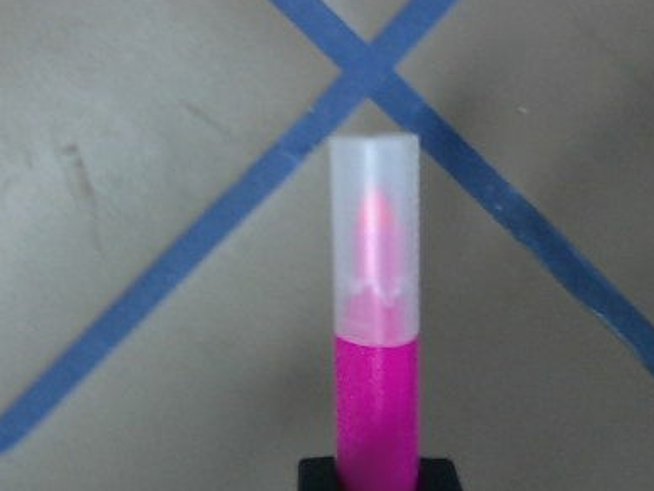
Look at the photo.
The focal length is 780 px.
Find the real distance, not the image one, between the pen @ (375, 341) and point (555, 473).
about 5.0 inches
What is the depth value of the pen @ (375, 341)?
about 5.4 inches
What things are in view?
A pink pen-like object with a clear cap, blue tape on a grey surface, and black gripper tips are in view.
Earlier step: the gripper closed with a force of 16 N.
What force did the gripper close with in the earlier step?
16 N.
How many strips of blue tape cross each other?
Two strips of blue tape cross each other.
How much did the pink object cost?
Can't tell from the photo.
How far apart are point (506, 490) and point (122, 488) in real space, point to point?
about 4.5 inches
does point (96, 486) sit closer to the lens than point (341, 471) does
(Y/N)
N
